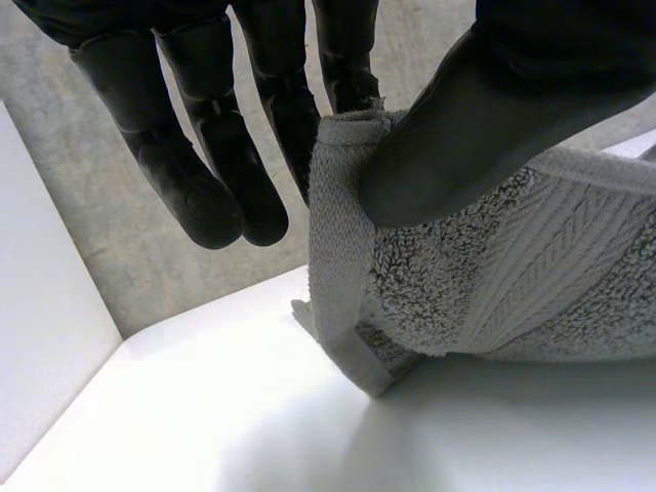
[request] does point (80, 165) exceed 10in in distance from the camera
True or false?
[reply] true
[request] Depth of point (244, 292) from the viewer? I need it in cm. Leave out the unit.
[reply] 61.2
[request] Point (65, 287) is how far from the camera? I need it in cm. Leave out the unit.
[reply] 51.9
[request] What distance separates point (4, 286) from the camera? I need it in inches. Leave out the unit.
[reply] 16.5
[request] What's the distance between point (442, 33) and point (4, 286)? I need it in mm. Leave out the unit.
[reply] 678
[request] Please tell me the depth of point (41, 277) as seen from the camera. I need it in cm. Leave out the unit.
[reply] 48.0
